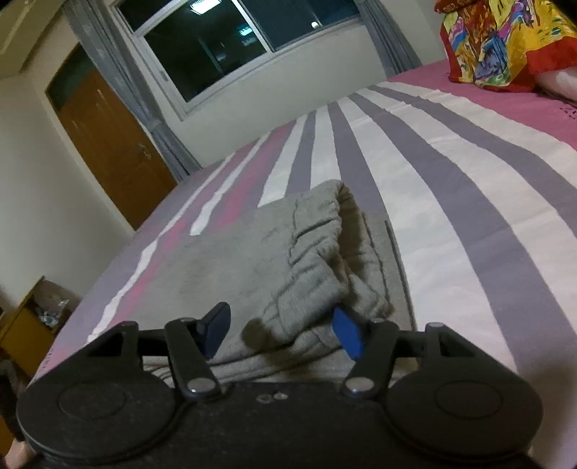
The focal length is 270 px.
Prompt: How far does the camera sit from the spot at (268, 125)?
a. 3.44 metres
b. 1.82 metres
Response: b. 1.82 metres

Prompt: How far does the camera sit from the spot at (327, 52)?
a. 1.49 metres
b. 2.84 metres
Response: a. 1.49 metres

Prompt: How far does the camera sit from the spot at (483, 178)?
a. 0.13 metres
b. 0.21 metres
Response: b. 0.21 metres

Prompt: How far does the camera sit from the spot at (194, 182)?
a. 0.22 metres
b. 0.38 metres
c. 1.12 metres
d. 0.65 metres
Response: c. 1.12 metres

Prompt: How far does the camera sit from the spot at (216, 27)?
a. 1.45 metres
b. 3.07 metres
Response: a. 1.45 metres

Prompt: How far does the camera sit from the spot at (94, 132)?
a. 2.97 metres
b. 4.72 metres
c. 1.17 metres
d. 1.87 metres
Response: d. 1.87 metres

